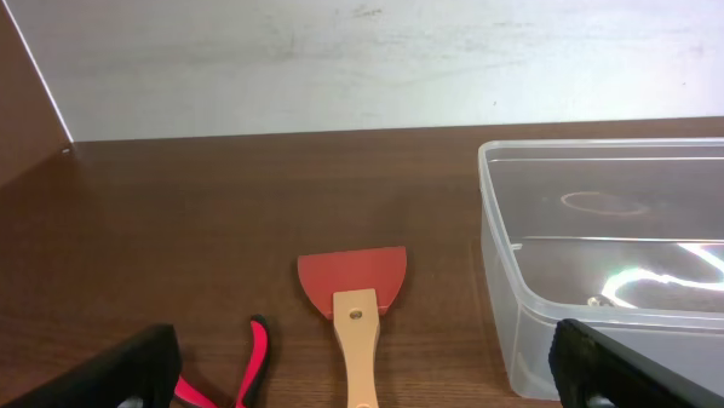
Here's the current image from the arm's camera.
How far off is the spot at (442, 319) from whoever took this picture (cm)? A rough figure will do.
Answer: About 31 cm
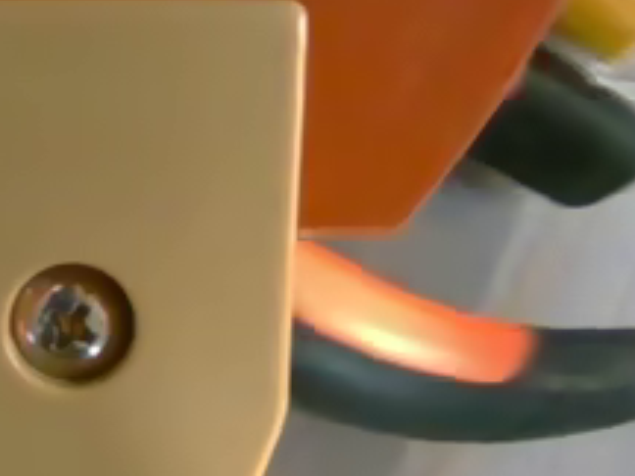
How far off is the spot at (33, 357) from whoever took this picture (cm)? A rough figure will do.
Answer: About 7 cm
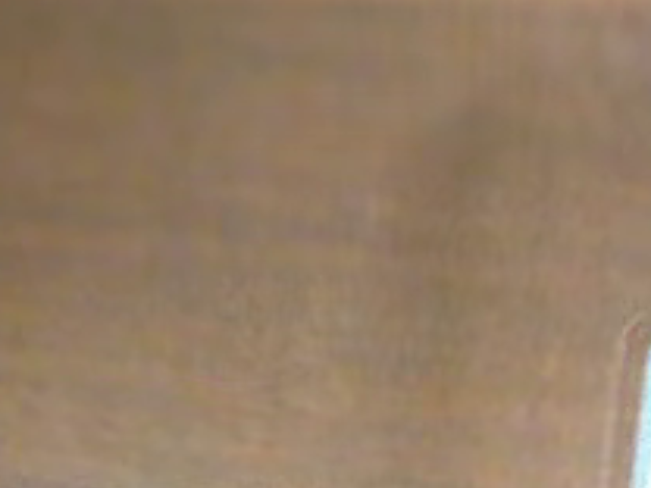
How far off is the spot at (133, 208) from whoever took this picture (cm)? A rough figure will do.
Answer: About 47 cm
